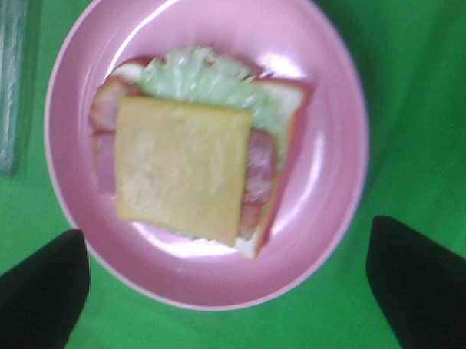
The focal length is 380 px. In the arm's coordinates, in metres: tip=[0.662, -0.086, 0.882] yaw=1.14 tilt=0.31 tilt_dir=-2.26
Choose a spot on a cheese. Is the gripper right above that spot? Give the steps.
Cheese: pixel (182, 153)
Spot straight below the gripper: (270, 158)
Error right in the picture ≈ -0.054 m
Error up in the picture ≈ -0.003 m
Picture right, in the arm's axes = (cos(yaw), sin(yaw)) = (cos(1.14), sin(1.14)) = (0.418, 0.909)
Picture up, in the arm's axes = (-sin(yaw), cos(yaw)) = (-0.909, 0.418)
Move = error right × picture right + error up × picture up = -0.054 × (0.418, 0.909) + (-0.003) × (-0.909, 0.418) = (-0.020, -0.050) m
Target = tip + move = (0.662, -0.086) + (-0.020, -0.050) = (0.642, -0.136) m
Distance to move = √((-0.020)² + (-0.050)²) = 0.054 m
Lined up (within 0.02 m)? 0.054 ≥ 0.02, so no
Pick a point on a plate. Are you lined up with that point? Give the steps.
Plate: pixel (265, 22)
Spot straight below the gripper: (270, 158)
Error right in the picture ≈ -0.013 m
Error up in the picture ≈ 0.073 m
Picture right, in the arm's axes = (cos(yaw), sin(yaw)) = (cos(1.14), sin(1.14)) = (0.418, 0.909)
Picture up, in the arm's axes = (-sin(yaw), cos(yaw)) = (-0.909, 0.418)
Move = error right × picture right + error up × picture up = -0.013 × (0.418, 0.909) + 0.073 × (-0.909, 0.418) = (-0.072, 0.019) m
Target = tip + move = (0.662, -0.086) + (-0.072, 0.019) = (0.590, -0.067) m
Distance to move = √((-0.072)² + 0.019²) = 0.074 m
Lined up (within 0.02 m)? 0.074 ≥ 0.02, so no
